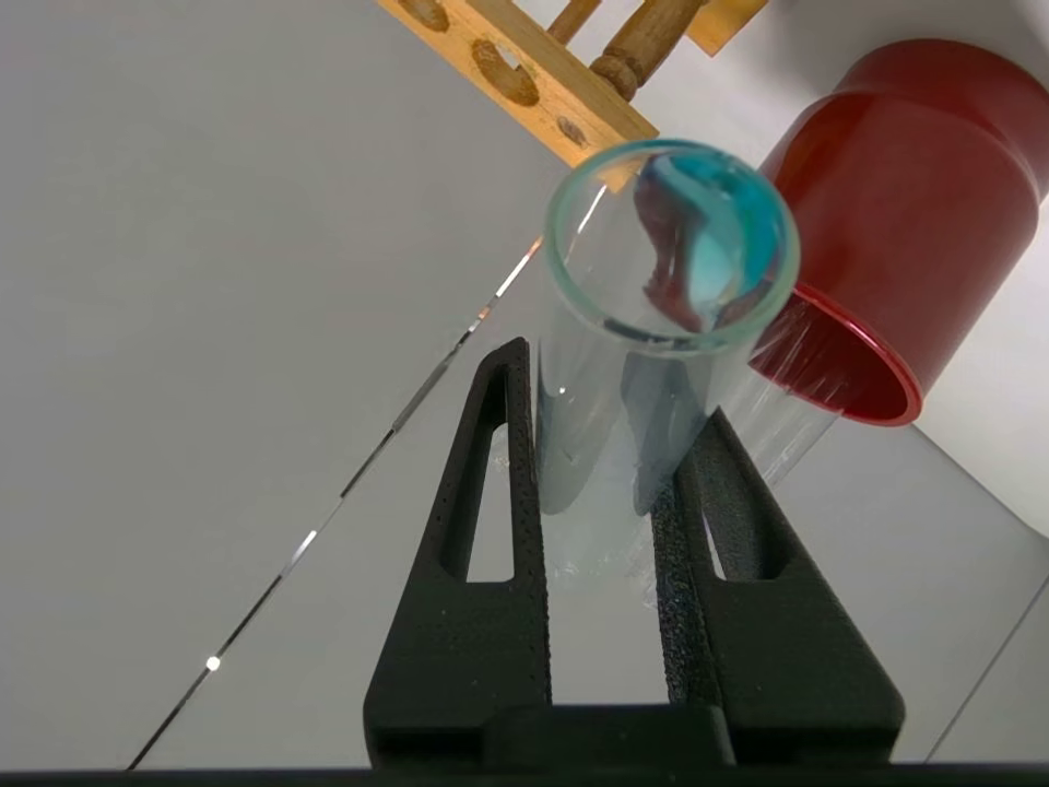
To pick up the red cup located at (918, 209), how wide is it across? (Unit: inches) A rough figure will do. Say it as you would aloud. three inches
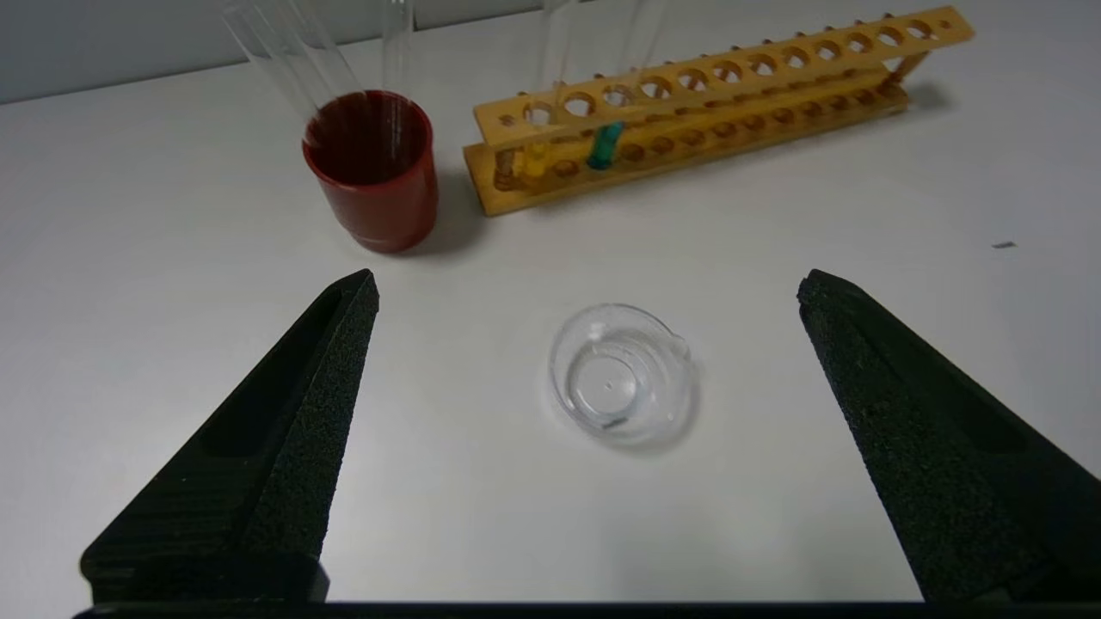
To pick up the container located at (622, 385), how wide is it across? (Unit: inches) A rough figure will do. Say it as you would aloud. four inches
